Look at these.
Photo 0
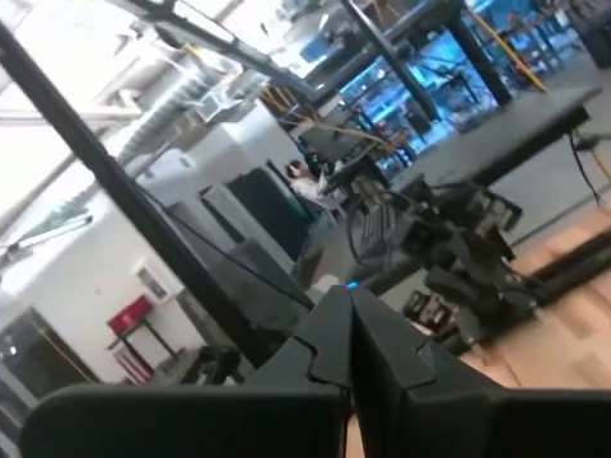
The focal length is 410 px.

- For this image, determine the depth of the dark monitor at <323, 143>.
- 3.84 metres
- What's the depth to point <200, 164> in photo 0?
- 5.06 metres
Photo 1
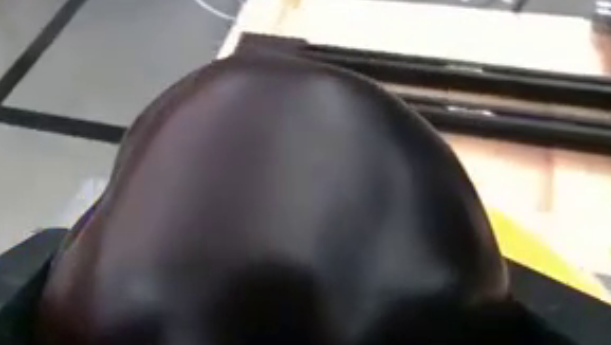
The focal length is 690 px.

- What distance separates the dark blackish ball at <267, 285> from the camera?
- 0.07 metres
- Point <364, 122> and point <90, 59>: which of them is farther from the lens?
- point <90, 59>
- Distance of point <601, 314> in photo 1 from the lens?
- 0.08 metres
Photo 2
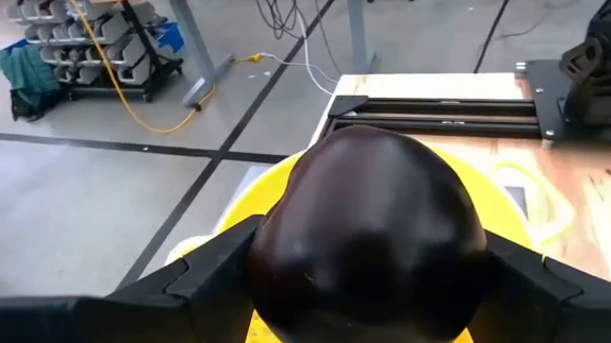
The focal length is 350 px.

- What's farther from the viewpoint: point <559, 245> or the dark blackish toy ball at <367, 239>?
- point <559, 245>
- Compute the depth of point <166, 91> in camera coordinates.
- 2.82 metres
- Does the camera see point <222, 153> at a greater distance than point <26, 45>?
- no
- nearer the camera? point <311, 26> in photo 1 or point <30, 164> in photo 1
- point <311, 26> in photo 1
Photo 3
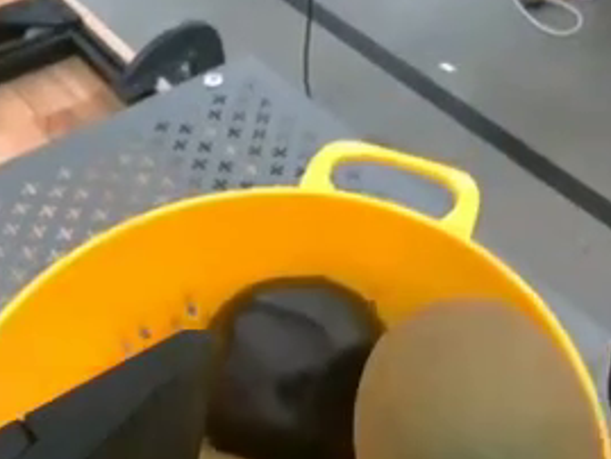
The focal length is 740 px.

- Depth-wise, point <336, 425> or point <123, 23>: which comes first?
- point <336, 425>
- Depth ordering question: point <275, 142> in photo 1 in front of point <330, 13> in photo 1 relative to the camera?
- yes
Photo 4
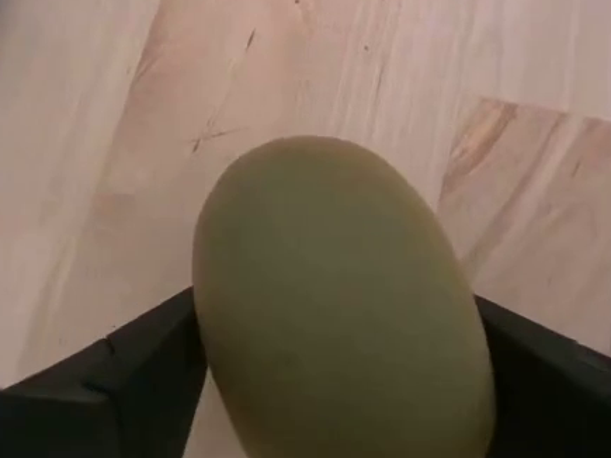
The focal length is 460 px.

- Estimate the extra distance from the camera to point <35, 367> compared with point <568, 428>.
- 0.05 metres
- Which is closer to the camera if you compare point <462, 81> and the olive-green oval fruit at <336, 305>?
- the olive-green oval fruit at <336, 305>
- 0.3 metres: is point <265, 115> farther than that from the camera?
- no
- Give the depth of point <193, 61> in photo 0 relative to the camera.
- 4.56 metres
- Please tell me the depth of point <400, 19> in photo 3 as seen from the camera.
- 2.29 metres
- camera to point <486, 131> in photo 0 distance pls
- 1.21 metres
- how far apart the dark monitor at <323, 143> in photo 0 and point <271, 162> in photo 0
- 1.29 metres
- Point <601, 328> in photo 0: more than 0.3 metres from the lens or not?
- yes
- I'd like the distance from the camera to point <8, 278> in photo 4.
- 0.12 metres
